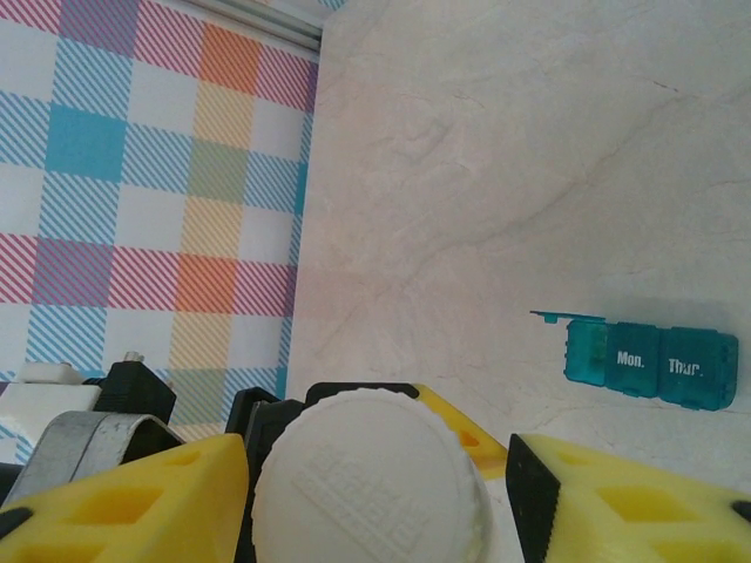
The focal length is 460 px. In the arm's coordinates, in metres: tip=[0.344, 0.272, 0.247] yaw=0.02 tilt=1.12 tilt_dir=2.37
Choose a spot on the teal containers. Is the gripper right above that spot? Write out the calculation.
Teal containers: at (651, 366)
Going straight down, the gripper lands at: (377, 456)
Error right in the image: about -0.043 m, ignoring height (the point only appears right of the landing spot because of the viewpoint)
Error up in the image: about 0.025 m
Image right, in the arm's axes = (cos(yaw), sin(yaw)) = (cos(0.02), sin(0.02)) = (1.000, 0.020)
Image up, in the arm's axes = (-sin(yaw), cos(yaw)) = (-0.020, 1.000)
Move = error right * image right + error up * image up = -0.043 * (1.000, 0.020) + 0.025 * (-0.020, 1.000) = (-0.043, 0.024) m
Target = tip + move = (0.344, 0.272) + (-0.043, 0.024) = (0.301, 0.296) m
Distance to move = sqrt((-0.043)^2 + 0.024^2) = 0.049 m
Lined up (within 0.02 m)? 0.049 >= 0.02, so no
